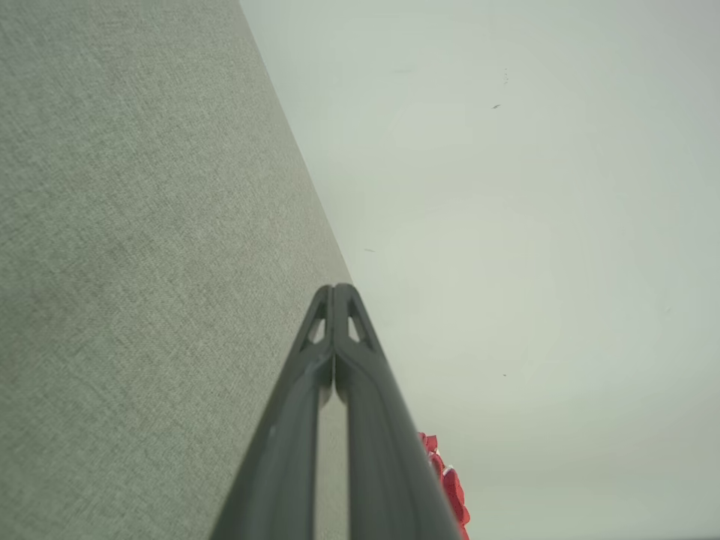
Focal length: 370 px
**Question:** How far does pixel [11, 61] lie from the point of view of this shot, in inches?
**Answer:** 5.5 in.

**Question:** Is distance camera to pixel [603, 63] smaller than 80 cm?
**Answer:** Yep.

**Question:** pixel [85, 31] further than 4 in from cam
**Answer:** Yep.

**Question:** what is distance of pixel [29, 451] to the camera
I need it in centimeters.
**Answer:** 11.7 cm.

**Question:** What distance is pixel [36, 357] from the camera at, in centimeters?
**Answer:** 12.6 cm.

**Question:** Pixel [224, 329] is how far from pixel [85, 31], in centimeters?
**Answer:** 19.0 cm.

